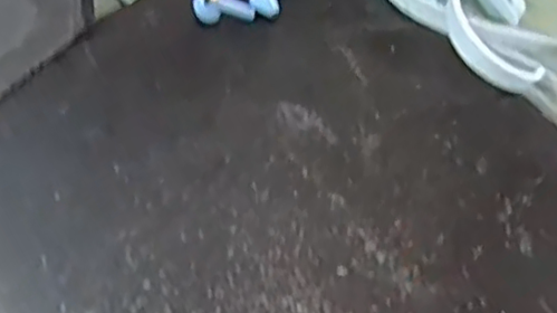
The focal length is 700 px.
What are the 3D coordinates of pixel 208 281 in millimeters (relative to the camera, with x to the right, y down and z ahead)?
(-30, 53, 294)

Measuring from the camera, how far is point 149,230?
303 mm

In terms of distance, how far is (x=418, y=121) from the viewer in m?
0.353

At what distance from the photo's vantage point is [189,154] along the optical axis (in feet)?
1.070

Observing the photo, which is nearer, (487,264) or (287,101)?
(487,264)

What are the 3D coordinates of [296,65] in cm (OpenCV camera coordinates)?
(0.9, -4.7, 36.4)

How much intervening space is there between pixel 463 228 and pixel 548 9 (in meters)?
0.204

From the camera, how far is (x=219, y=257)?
30.1cm

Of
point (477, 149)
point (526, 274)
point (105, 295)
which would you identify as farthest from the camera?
point (477, 149)

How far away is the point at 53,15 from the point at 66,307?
152mm

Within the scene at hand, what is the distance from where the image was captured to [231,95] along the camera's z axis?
1.138 feet

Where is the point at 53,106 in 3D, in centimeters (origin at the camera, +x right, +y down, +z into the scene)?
(-10.9, -2.4, 33.1)

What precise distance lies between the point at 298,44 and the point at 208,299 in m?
0.150

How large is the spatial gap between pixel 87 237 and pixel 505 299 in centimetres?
18.2

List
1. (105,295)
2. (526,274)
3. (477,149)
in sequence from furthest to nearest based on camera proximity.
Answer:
1. (477,149)
2. (526,274)
3. (105,295)

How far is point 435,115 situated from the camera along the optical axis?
1.166 ft

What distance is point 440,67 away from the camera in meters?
0.367

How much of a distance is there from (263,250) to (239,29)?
5.05 inches

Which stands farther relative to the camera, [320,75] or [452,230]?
[320,75]

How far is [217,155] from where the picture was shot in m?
0.328

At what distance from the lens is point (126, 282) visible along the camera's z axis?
28.9 centimetres

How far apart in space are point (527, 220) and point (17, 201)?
0.232 m

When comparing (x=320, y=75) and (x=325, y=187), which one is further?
(x=320, y=75)
